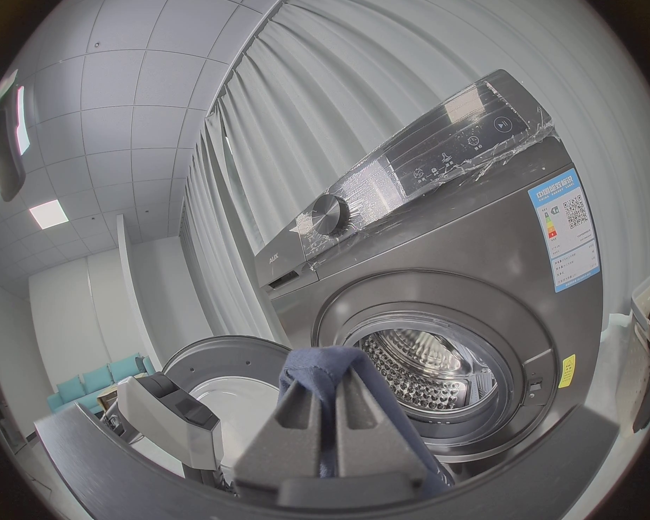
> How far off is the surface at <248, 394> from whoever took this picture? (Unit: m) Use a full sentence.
The range from the camera to the surface at <248, 394> is 0.321 metres.
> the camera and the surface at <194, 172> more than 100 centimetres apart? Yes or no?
yes
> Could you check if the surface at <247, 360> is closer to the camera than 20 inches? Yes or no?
yes
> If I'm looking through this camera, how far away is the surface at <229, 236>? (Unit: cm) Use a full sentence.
The depth of the surface at <229, 236> is 144.0 centimetres.
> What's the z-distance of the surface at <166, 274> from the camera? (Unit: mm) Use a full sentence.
The distance from the camera to the surface at <166, 274> is 3055 millimetres.
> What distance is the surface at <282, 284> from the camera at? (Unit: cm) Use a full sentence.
From the lens, the surface at <282, 284> is about 41.1 centimetres away.
